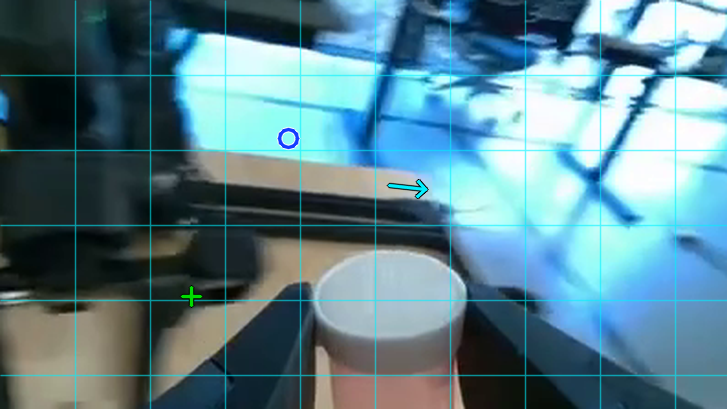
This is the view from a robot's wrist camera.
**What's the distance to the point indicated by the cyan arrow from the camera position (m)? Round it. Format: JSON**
{"answer_m": 0.8}

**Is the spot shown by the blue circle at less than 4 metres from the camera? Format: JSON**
{"answer": true}

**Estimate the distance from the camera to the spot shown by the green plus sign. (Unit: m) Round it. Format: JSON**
{"answer_m": 0.3}

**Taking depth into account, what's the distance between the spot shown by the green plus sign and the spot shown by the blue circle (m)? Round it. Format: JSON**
{"answer_m": 2.5}

